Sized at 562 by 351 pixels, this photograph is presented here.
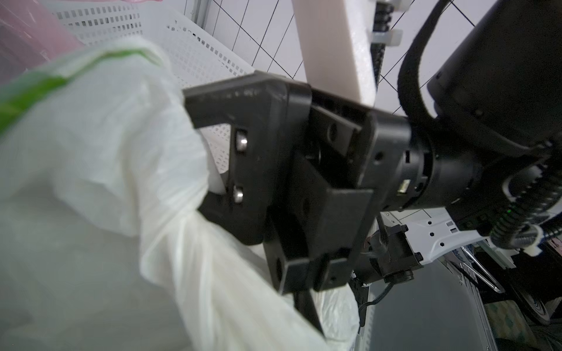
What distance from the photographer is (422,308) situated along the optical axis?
0.488 m

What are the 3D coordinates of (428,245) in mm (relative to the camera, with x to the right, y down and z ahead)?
(226, 106, 320)

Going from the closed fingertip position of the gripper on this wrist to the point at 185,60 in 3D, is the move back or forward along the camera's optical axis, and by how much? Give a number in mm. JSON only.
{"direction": "forward", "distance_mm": 366}

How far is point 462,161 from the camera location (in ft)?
0.344

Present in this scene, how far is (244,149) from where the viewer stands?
73mm

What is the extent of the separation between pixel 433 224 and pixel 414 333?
0.896ft

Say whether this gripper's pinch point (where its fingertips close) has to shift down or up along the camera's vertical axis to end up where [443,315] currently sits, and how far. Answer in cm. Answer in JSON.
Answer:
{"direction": "down", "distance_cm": 29.4}

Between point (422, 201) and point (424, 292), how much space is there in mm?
581

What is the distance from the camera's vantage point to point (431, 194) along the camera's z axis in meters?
0.104

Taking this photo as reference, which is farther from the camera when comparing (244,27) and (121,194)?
(244,27)

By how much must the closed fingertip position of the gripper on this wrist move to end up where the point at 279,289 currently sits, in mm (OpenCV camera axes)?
(-4, -12, -24)

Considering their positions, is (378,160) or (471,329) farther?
(471,329)

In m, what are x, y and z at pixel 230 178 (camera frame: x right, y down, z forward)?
(-0.024, 0.001, 0.078)

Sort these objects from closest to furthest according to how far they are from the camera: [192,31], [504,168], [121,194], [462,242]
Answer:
[121,194]
[504,168]
[462,242]
[192,31]

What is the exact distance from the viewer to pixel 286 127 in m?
0.072

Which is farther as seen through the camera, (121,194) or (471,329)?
(471,329)

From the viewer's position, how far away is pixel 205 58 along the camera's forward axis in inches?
18.01

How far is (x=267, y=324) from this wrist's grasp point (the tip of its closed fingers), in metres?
0.038

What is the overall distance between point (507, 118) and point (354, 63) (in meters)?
0.070

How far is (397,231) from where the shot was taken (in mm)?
346

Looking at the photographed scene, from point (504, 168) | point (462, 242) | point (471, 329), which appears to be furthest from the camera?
point (471, 329)

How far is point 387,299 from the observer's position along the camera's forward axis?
0.441 meters

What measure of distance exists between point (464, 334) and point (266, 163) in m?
0.760

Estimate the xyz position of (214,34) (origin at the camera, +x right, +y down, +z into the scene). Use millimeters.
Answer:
(-244, -432, 640)

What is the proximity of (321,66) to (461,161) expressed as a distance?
3.46 inches

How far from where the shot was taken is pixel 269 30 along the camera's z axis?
56.2cm
